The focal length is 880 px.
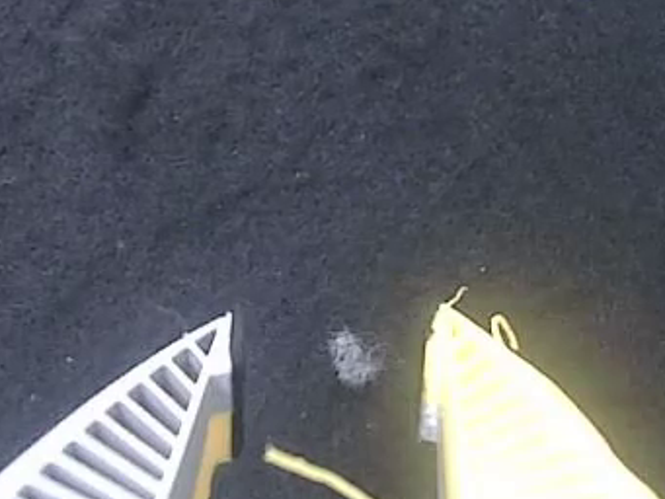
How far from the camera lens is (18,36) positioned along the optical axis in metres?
0.198

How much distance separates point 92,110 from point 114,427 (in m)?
0.104

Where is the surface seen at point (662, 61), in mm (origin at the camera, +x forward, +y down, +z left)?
(215, -46, -80)

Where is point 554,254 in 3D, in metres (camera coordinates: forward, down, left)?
(0.191, 0.001, -0.048)

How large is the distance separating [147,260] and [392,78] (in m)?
0.071

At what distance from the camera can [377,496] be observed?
167 mm

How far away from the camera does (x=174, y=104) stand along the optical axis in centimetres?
19.6

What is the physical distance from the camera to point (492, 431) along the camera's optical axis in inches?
4.31

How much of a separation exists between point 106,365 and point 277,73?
76 mm

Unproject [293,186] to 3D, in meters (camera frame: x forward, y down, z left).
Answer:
(0.191, -0.014, 0.008)

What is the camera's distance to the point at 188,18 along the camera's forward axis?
0.672ft

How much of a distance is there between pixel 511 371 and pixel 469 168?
0.085 metres

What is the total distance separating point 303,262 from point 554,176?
61mm

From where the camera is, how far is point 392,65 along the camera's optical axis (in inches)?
8.10

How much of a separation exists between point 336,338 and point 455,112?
0.061 metres

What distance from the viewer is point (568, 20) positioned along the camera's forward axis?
0.710 feet

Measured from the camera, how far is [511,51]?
211 mm

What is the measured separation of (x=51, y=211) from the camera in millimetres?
183
